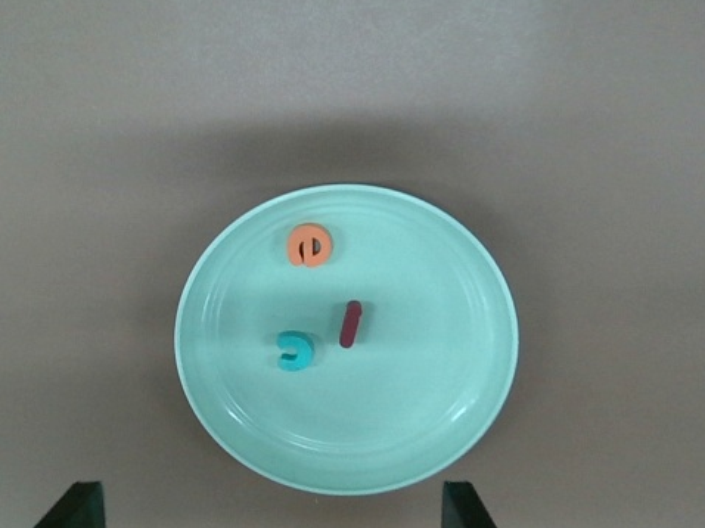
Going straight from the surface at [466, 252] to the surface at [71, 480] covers 306 mm.
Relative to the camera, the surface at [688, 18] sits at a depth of 306 mm.
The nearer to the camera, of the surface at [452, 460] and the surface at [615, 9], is the surface at [615, 9].
